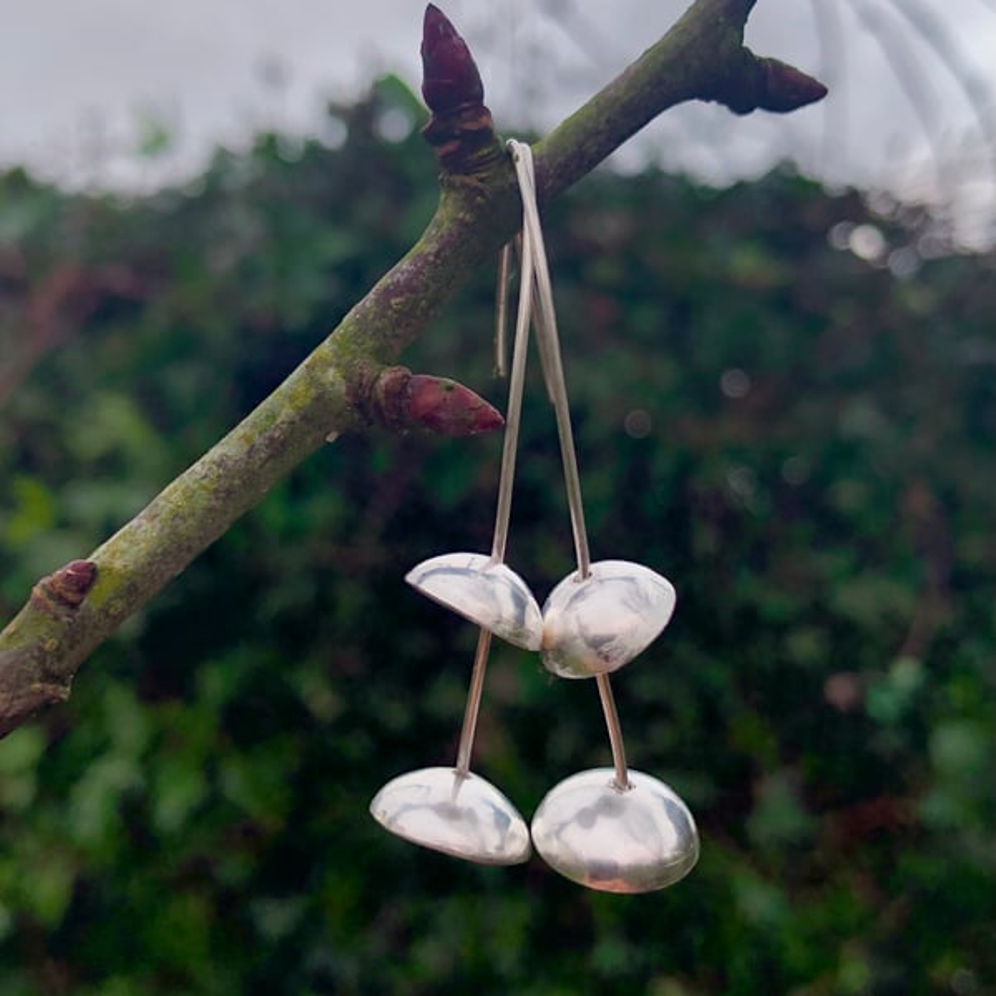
the silver dangle earring at [595, 646] measured length - 62 mm
the pair of earrings len - 61 mm
